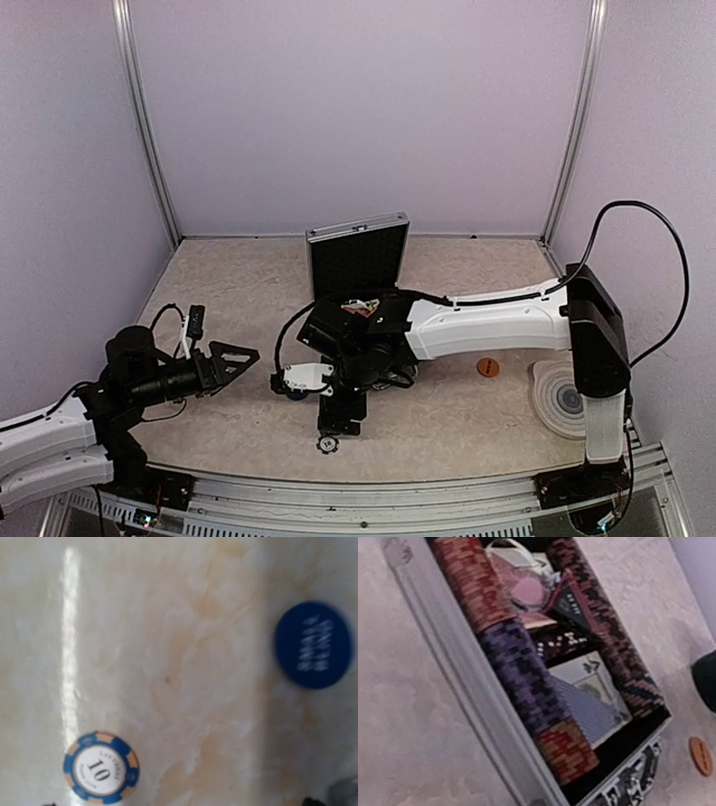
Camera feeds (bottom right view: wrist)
In camera coordinates, the surface at (x=574, y=669) has a depth of 14.1 inches.
The silver case at (x=463, y=661) lies at roughly 11.2 inches from the camera.
Measured in 3D, the distance from the small orange button at (x=700, y=756) to the silver case at (x=463, y=661) is 13.6 inches.
